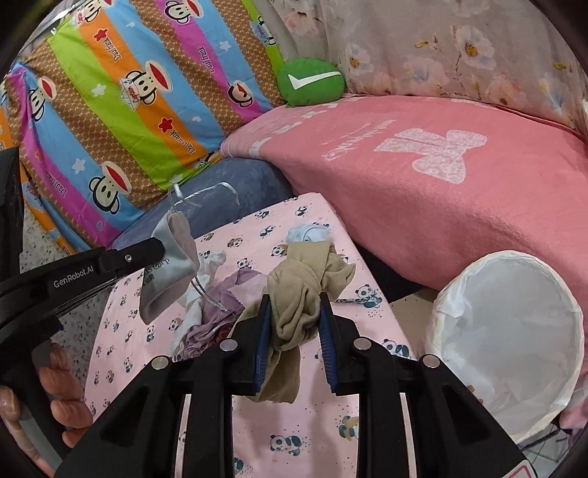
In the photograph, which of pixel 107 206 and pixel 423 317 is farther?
pixel 107 206

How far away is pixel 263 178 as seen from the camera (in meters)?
0.75

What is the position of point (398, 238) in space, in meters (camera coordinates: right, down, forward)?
(0.209, -0.019, 0.428)

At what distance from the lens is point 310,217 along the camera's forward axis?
0.42 meters

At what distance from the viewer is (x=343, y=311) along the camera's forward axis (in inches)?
10.55

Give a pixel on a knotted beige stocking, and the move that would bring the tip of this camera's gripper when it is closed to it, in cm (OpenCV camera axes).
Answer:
(305,291), offset (0.4, -1.5, -1.4)

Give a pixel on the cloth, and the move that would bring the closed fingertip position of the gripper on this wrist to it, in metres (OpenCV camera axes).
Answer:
(294, 423), offset (-0.002, 0.148, 0.059)

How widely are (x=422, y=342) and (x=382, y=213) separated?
285 millimetres

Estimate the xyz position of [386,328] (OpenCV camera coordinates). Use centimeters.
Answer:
(10.3, 9.1, 23.4)

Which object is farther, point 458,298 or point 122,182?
point 122,182

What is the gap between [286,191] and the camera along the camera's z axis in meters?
0.81

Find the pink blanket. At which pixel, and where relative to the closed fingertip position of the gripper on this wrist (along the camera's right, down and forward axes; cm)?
(459, 206), offset (25.1, -10.0, 15.0)

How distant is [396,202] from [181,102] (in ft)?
3.01

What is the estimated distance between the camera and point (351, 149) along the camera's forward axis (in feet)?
1.57

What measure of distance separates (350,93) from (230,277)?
1150mm

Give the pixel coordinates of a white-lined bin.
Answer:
[507, 331]

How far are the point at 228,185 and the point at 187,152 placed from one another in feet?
1.22

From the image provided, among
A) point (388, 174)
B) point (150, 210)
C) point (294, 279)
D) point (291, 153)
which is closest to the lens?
point (294, 279)

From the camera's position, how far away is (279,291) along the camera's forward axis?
0.12 m

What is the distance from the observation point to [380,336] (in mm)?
229

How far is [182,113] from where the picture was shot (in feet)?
2.49

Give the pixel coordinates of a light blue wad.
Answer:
(309,234)
